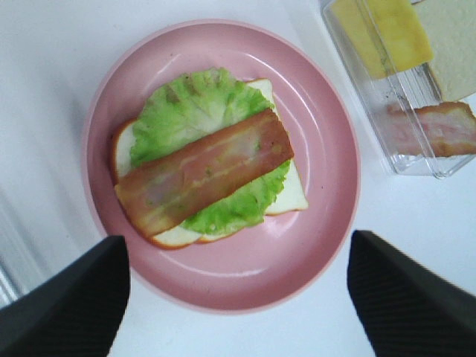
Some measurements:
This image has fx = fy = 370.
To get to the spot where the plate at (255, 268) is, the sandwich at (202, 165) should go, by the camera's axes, 1.5 inches to the right, 3.1 inches down and 1.4 inches forward.
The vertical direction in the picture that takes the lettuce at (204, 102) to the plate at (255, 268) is down.
